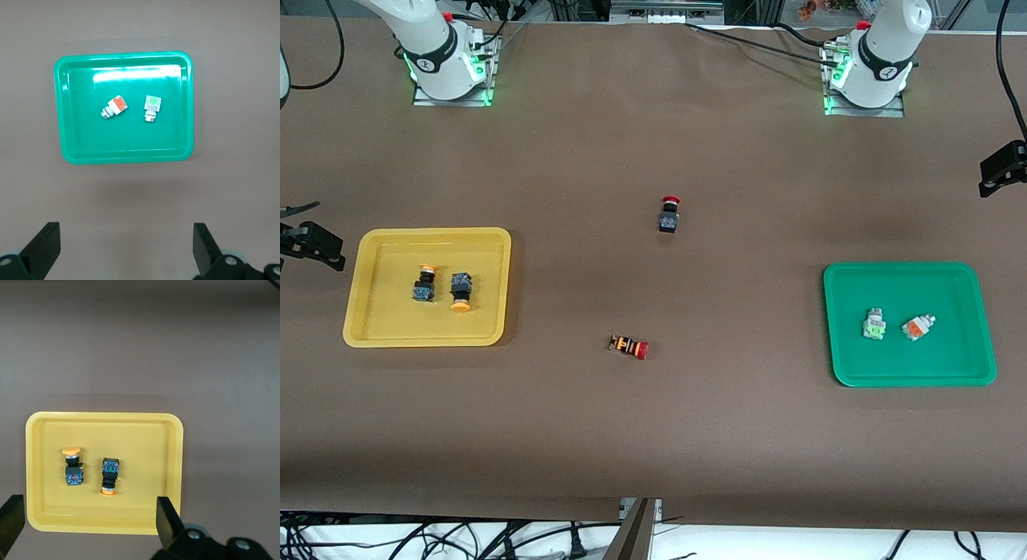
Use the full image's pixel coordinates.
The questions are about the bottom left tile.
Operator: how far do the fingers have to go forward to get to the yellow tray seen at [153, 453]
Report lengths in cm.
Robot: 33.8 centimetres
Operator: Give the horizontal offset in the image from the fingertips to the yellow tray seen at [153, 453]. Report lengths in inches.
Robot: 4.6 inches to the right
